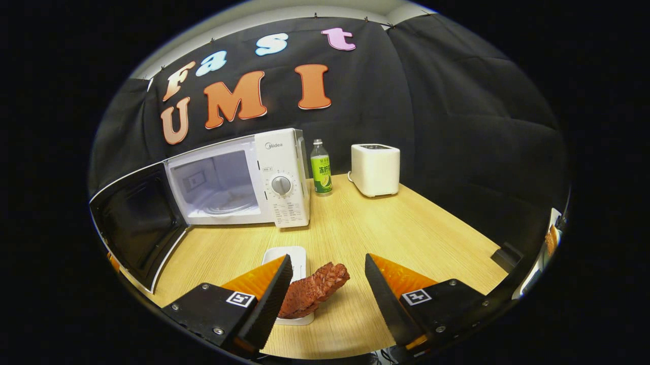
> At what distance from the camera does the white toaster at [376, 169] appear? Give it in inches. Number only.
17.2
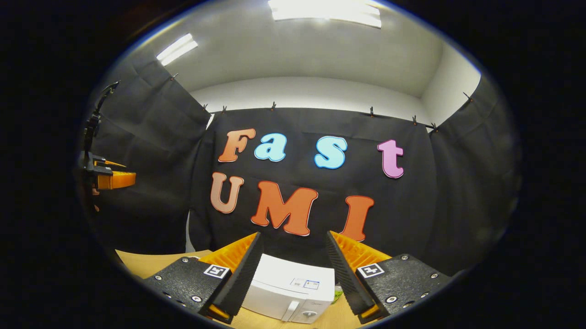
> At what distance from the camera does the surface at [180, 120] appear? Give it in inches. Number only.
37.4
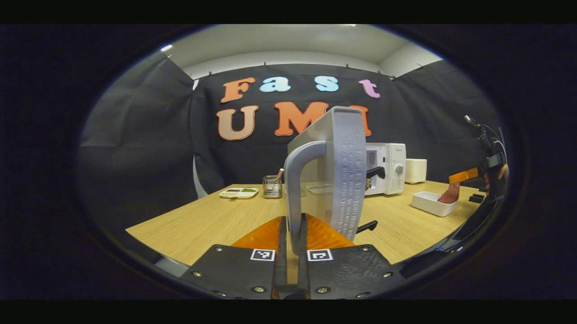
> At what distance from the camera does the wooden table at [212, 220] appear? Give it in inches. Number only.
13.3
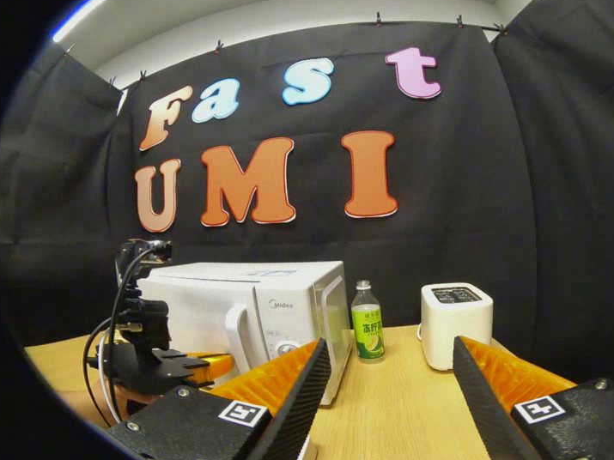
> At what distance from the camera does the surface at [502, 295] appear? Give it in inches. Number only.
26.0
